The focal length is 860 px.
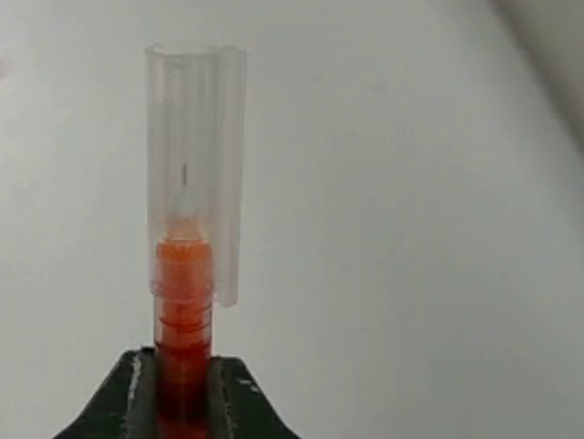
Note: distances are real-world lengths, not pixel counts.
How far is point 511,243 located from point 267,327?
15.1cm

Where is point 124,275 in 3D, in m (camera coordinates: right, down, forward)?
(-0.076, 0.025, 0.379)

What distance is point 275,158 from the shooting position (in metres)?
0.421

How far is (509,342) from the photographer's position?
466 mm

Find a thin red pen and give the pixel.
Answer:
[191, 204]

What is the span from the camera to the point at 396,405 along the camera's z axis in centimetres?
43.0

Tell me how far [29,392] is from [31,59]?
148 mm

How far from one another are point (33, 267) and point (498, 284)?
0.246m

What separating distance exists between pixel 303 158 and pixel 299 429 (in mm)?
131

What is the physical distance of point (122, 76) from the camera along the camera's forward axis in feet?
1.287

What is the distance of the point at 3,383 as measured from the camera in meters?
0.348

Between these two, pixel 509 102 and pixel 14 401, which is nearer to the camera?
pixel 14 401

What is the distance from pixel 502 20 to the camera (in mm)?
495

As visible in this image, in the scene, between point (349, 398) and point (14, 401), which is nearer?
point (14, 401)

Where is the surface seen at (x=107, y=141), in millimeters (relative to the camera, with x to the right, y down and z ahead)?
(-85, -36, 385)

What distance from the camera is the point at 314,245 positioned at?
42.3cm

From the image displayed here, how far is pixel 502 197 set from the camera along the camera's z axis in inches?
18.78

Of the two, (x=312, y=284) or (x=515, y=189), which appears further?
(x=515, y=189)
